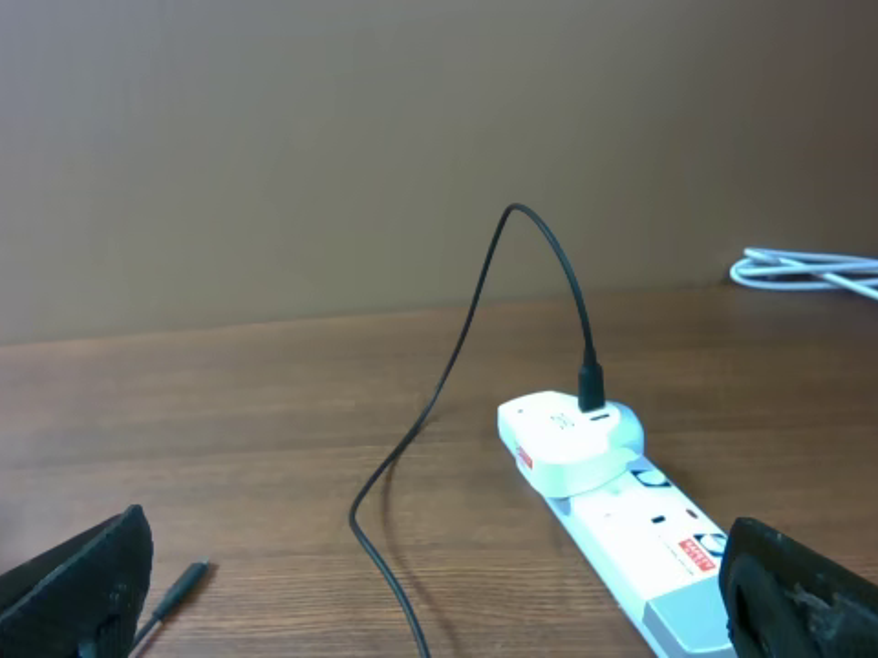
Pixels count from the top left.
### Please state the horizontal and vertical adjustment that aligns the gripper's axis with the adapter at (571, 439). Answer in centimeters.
right by 7.1cm; down by 11.6cm

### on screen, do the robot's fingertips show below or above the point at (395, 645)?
above

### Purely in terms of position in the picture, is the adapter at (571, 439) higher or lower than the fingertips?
higher

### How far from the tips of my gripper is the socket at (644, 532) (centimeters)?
23.6cm

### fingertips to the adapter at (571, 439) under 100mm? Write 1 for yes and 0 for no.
0

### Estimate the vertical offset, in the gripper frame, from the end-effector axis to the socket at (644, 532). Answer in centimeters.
down by 14.5cm

